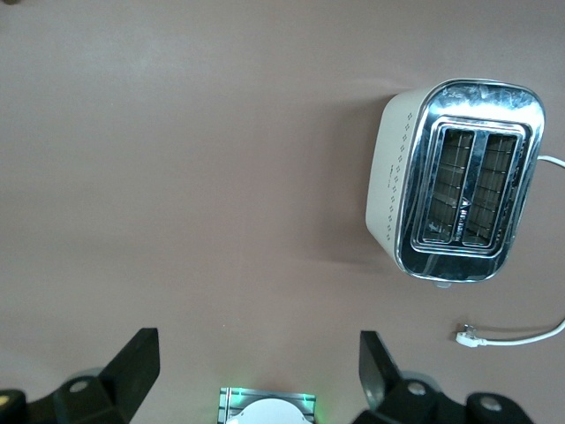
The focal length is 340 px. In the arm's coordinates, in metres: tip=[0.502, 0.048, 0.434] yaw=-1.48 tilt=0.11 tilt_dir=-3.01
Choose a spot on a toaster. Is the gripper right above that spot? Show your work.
Toaster: at (460, 140)
Spot straight below the gripper: (274, 191)
Error right in the picture ≈ 0.232 m
Error up in the picture ≈ 0.086 m
Picture right, in the arm's axes = (cos(yaw), sin(yaw)) = (cos(-1.48), sin(-1.48)) = (0.091, -0.996)
Picture up, in the arm's axes = (-sin(yaw), cos(yaw)) = (0.996, 0.091)
Move = error right × picture right + error up × picture up = 0.232 × (0.091, -0.996) + 0.086 × (0.996, 0.091) = (0.107, -0.223) m
Goal = tip + move = (0.502, 0.048) + (0.107, -0.223) = (0.609, -0.175) m
Distance to move = √(0.107² + (-0.223)²) = 0.247 m
Lined up (within 0.02 m)? 0.247 ≥ 0.02, so no
